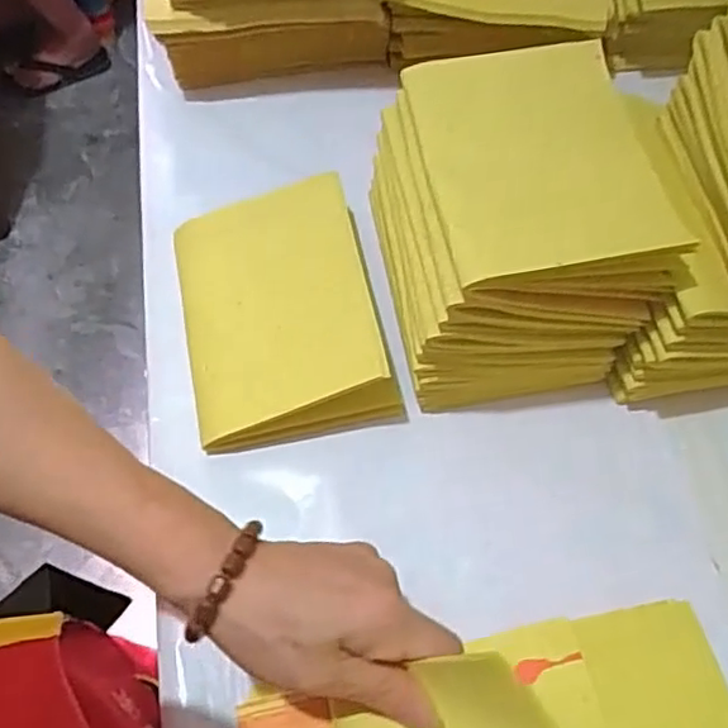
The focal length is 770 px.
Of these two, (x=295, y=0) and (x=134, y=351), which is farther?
(x=134, y=351)

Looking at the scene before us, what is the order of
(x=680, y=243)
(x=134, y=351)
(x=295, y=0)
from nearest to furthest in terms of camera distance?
(x=680, y=243)
(x=295, y=0)
(x=134, y=351)

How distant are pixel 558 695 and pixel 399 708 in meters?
0.085

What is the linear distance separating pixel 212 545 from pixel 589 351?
0.770ft

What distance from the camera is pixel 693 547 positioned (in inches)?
16.67

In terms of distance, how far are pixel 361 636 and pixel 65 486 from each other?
0.426ft

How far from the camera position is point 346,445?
443 mm

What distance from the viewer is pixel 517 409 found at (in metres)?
0.464

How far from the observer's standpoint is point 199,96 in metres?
0.584

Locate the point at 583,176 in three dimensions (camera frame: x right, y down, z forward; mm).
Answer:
(105, -90, 366)

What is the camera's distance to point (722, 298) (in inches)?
15.58

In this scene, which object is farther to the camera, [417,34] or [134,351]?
[134,351]

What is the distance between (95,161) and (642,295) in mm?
1632

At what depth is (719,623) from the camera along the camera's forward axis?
40.2 centimetres

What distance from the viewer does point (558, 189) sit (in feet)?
1.197

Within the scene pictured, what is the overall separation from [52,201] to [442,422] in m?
1.519

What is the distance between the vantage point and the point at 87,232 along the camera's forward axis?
65.66 inches

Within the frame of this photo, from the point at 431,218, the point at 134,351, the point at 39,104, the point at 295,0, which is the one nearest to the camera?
the point at 431,218

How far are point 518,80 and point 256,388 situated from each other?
0.724ft

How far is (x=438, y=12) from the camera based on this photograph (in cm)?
53.8

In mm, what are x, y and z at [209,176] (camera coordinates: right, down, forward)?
(-112, -136, 558)

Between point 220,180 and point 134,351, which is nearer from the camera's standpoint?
point 220,180

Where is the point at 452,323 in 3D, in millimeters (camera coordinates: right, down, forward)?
(45, -20, 384)
